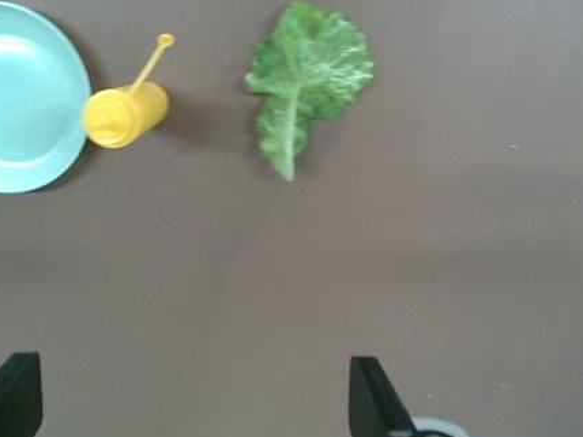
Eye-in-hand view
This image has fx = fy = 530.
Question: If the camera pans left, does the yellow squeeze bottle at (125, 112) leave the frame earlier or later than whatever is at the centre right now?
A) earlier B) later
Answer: B

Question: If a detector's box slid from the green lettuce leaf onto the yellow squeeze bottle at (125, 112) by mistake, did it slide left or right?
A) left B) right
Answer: A

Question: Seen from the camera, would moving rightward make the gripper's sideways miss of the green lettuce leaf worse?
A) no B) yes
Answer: A

